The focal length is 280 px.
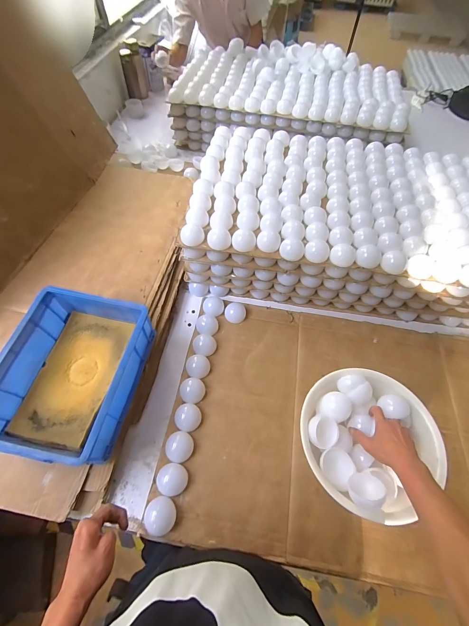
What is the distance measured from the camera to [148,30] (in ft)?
5.747

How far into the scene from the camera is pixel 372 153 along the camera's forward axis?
1003mm

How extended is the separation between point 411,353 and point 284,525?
0.589 meters

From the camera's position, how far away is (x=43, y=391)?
2.067 feet

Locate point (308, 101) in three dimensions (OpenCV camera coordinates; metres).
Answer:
(0.326, -0.927, 1.210)

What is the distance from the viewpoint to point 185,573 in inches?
13.93

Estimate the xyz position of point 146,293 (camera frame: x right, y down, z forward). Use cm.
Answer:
(-26.2, -5.9, 82.0)

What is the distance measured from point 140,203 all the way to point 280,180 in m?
0.527

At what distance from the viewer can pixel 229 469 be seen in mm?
647

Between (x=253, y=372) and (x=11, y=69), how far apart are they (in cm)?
116.1

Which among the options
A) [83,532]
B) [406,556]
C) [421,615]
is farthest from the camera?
[421,615]

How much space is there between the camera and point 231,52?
1468 mm

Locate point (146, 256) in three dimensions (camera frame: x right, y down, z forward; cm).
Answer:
(-28.6, -18.5, 90.2)

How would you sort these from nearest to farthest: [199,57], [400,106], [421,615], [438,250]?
1. [438,250]
2. [421,615]
3. [400,106]
4. [199,57]

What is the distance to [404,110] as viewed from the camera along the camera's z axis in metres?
1.195

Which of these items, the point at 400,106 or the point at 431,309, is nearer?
the point at 431,309

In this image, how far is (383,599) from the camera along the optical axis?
3.604 ft

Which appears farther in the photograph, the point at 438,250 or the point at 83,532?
the point at 438,250

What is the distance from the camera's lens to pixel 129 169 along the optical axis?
1.170m

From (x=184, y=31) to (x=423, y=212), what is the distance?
1.682 metres

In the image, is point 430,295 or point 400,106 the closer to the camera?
point 430,295

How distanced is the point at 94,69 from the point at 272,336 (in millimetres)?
1585

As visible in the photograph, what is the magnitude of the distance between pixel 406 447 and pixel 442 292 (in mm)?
474
